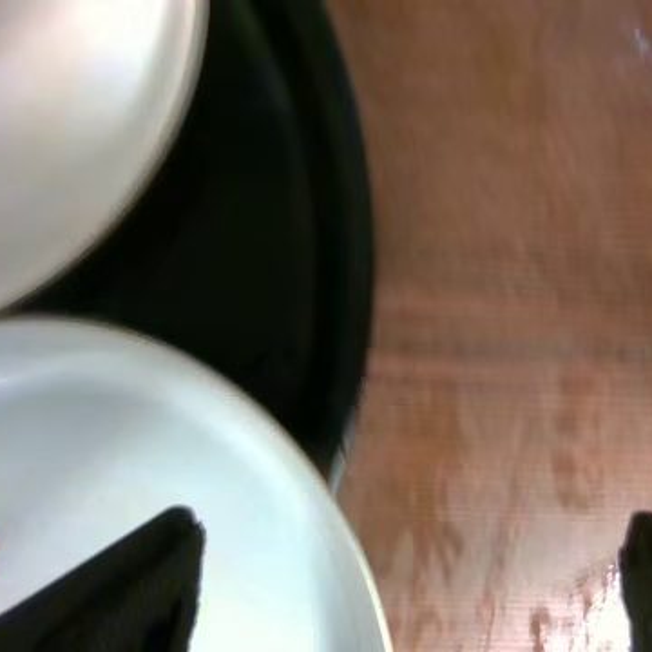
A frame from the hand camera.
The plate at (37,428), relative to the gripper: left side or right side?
left

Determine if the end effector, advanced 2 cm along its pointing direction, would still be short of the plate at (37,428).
yes

